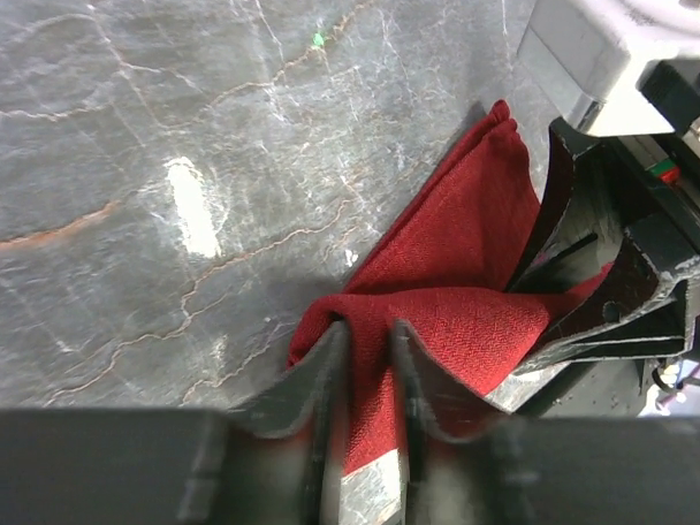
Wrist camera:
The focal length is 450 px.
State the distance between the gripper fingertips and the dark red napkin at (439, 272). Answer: My estimate: 7.2 cm.
